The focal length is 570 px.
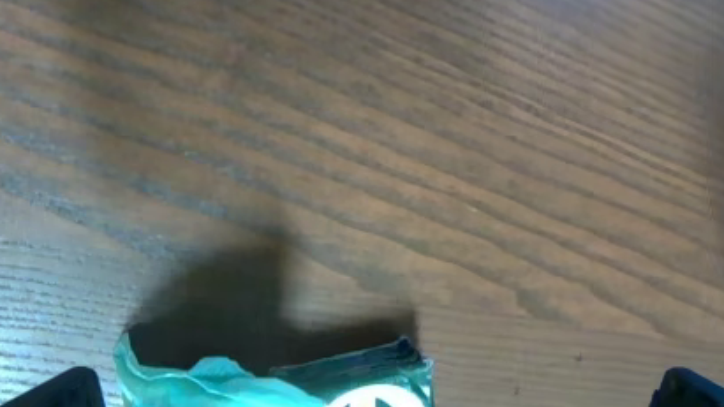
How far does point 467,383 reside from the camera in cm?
26.2

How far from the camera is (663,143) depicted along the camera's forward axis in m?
0.287

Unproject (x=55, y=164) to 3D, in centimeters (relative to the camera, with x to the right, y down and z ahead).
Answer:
(-10.0, -1.3, 18.8)

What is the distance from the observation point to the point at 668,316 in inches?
12.05

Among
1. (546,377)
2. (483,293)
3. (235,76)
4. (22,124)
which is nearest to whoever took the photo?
(22,124)

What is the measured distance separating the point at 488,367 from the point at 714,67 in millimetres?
196

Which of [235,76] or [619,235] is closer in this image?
[235,76]

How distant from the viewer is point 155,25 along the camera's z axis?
7.61 inches

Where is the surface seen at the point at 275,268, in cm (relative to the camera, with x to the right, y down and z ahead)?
(-3.3, 2.5, 22.1)

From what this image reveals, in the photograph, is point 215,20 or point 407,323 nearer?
point 215,20

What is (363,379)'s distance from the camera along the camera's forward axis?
21.1cm

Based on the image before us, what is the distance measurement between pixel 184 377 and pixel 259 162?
3.12 inches

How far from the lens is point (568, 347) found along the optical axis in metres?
0.282

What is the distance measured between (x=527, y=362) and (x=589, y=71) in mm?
141

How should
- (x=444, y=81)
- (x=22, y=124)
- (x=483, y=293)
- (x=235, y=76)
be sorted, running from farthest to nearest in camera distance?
(x=483, y=293), (x=444, y=81), (x=235, y=76), (x=22, y=124)

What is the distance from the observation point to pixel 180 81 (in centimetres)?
19.9

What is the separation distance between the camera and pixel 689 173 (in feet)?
0.974

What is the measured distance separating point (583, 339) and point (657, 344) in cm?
5.3

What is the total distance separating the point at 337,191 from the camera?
0.741 ft

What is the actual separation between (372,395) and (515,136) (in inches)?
4.98

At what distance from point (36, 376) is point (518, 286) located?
19.7 cm

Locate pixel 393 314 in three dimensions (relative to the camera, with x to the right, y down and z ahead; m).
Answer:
(0.014, 0.047, 0.242)

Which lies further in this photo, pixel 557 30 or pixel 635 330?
pixel 635 330
